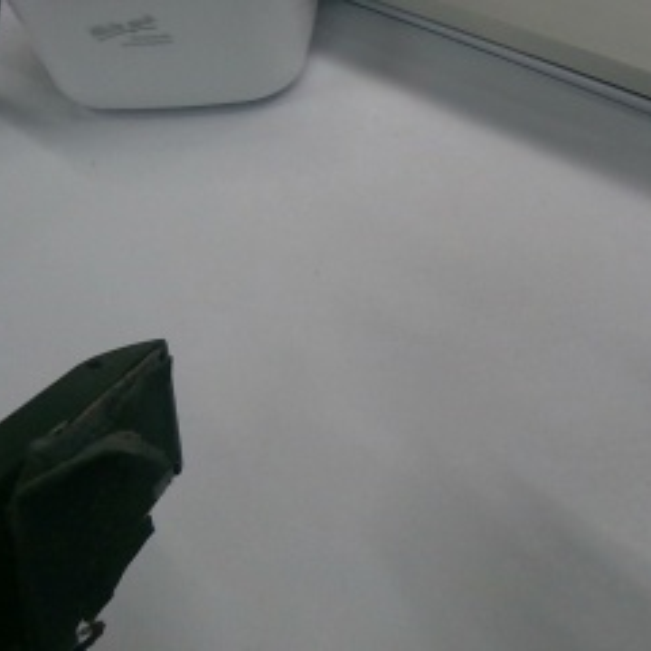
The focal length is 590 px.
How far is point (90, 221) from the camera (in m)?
0.21
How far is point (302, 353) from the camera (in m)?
0.17
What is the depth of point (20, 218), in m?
0.21
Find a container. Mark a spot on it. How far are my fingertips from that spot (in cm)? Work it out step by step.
Where the fingertips would meet: pixel (455, 359), depth ≈ 11.2 cm
Container: pixel (166, 47), depth ≈ 22.2 cm
Forward = object depth - fingertip depth = 22.2 - 11.2 = 11.0 cm
Right of the fingertips ≈ -10.0 cm
Down from the fingertips ≈ -11.2 cm
Total distance = √(forward² + right² + down²) = √(11.0² + (-10.0)² + (-11.2)²) = 18.6 cm
